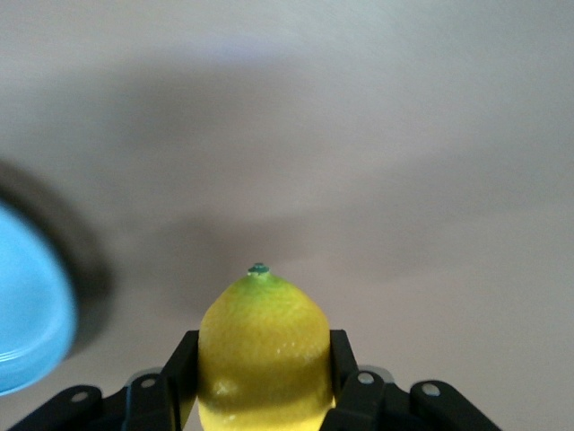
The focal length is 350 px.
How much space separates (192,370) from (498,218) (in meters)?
0.243

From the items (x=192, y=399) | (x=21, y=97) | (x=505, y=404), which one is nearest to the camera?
(x=192, y=399)

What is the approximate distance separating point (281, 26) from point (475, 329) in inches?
11.66

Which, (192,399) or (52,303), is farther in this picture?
(52,303)

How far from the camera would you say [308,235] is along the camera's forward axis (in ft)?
0.852

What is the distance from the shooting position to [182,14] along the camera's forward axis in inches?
7.64

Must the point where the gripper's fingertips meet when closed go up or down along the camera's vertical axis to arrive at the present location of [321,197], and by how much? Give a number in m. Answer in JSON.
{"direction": "up", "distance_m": 0.073}

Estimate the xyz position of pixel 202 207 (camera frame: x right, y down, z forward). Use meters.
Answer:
(-0.061, -0.006, 0.245)

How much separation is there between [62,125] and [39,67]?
1.31 inches

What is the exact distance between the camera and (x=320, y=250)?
266 mm

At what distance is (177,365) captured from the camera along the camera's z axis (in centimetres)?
12.5

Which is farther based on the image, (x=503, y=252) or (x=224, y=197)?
(x=503, y=252)

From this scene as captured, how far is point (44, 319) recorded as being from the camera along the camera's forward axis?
262mm

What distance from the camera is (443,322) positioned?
306mm

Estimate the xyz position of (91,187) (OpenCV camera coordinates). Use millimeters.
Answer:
(-134, -20, 234)

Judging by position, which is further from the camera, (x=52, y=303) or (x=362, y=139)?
(x=52, y=303)

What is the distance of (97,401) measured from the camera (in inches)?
4.11

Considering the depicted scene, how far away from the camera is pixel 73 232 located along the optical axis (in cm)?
24.7

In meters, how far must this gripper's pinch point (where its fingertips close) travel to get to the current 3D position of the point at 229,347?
0.043

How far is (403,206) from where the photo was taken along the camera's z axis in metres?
0.254

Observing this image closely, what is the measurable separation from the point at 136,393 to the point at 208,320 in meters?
0.036

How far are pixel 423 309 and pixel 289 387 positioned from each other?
21.2 cm

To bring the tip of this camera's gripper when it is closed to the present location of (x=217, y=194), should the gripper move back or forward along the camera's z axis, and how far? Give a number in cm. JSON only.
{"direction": "forward", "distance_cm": 7.8}

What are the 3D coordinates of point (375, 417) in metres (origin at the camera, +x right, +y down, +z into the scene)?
(0.022, 0.052, 0.089)

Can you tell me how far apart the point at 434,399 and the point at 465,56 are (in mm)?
200

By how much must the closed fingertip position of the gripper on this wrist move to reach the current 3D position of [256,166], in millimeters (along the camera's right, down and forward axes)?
(-11, -94, 71)

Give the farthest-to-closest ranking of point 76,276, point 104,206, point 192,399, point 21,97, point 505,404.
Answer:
point 505,404 → point 76,276 → point 104,206 → point 21,97 → point 192,399
